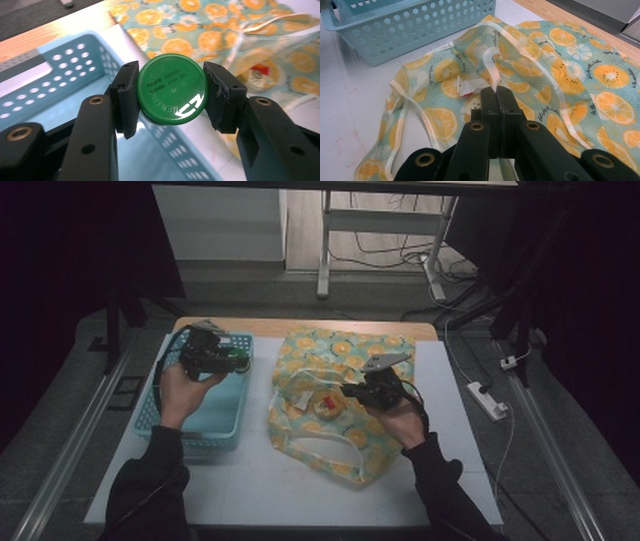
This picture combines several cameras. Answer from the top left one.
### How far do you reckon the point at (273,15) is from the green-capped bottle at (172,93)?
The green-capped bottle at (172,93) lies at a distance from the point at (273,15) of about 16.7 in.

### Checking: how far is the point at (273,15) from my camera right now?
In this image, the depth of the point at (273,15) is roughly 14.7 in.

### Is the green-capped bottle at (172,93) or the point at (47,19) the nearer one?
Comparing how far the green-capped bottle at (172,93) and the point at (47,19) are from the camera, the nearer is the green-capped bottle at (172,93).

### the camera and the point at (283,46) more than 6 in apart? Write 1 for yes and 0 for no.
1

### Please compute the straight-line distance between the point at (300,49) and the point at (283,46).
The Euclidean distance from the point at (300,49) to the point at (283,46) measures 7.7 in.

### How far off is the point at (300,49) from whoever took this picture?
The point at (300,49) lies at roughly 12.9 in from the camera.

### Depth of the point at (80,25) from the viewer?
The point at (80,25) has a depth from the camera of 13.2 in.

